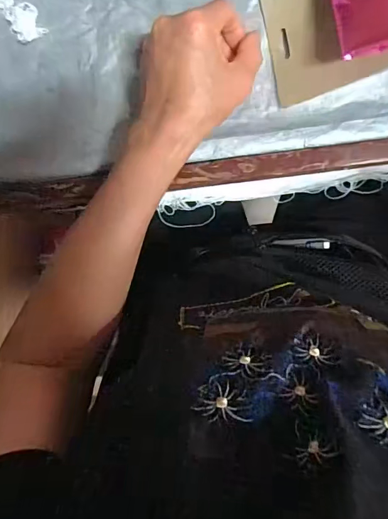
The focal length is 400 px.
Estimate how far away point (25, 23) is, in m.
0.372
